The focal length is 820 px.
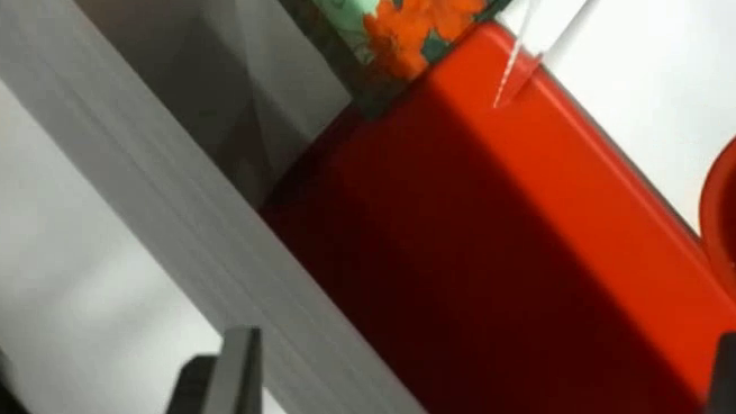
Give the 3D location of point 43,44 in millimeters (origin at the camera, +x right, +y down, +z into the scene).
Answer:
(-108, -54, 273)

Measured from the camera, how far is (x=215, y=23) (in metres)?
0.471

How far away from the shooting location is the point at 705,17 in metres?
0.288

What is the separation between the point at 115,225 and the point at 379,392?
0.103 meters

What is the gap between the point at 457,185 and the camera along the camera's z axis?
0.409m

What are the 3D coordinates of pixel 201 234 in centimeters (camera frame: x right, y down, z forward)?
(-5.5, 0.9, 26.8)

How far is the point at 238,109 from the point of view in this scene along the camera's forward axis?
1.648 feet

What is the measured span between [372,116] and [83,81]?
0.167m

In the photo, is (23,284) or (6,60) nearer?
(6,60)

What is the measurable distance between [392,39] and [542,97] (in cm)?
7.1

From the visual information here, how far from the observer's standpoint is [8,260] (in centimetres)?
39.1

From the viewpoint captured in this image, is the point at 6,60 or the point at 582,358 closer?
the point at 6,60

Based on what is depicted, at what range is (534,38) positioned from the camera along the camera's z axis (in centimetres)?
33.0

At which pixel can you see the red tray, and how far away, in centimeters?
(505,307), 44.0 centimeters

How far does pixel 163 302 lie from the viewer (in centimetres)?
27.6

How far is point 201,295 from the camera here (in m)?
0.260

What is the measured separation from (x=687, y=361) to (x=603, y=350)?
0.135ft
